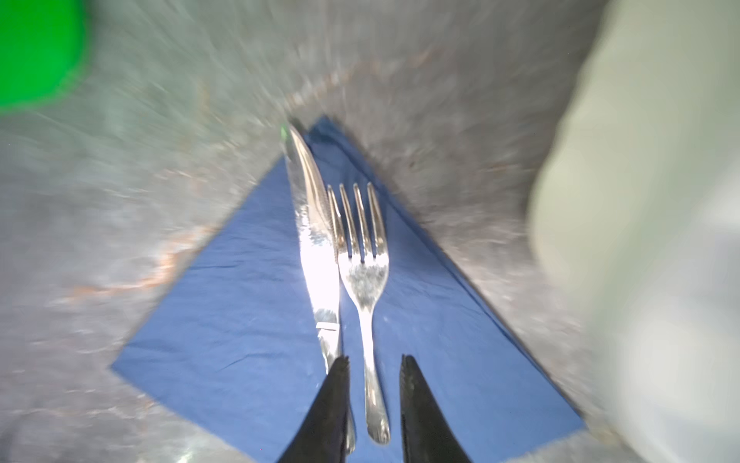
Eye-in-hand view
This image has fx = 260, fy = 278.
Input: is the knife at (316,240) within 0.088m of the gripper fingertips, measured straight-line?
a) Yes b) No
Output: a
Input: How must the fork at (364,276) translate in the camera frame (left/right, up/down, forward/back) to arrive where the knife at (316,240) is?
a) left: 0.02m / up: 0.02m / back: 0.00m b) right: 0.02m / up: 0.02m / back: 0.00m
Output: a
